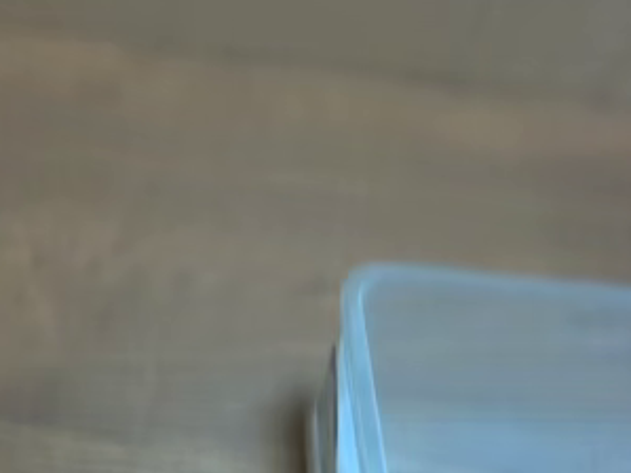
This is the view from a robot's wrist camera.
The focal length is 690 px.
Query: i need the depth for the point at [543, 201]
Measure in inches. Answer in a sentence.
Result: Relative to the camera, the point at [543, 201] sits at a depth of 22.3 inches.
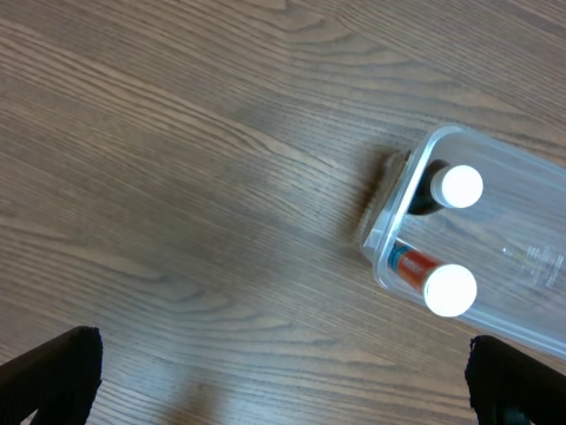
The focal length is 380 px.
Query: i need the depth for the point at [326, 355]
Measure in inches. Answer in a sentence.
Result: Relative to the camera, the point at [326, 355] sits at a depth of 15.2 inches.
